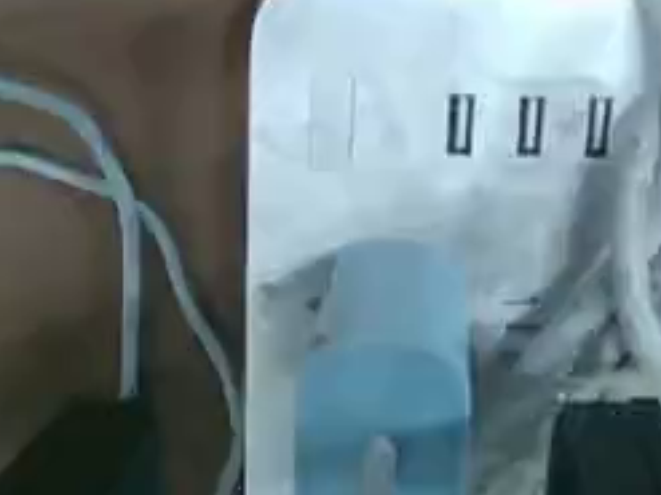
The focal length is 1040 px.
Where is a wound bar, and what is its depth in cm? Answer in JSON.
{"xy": [651, 94], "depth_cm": 19.6}
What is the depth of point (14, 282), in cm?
21.0
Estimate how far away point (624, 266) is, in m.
0.19
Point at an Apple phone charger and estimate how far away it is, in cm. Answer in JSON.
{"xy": [381, 375], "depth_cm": 15.8}
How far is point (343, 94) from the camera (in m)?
0.20
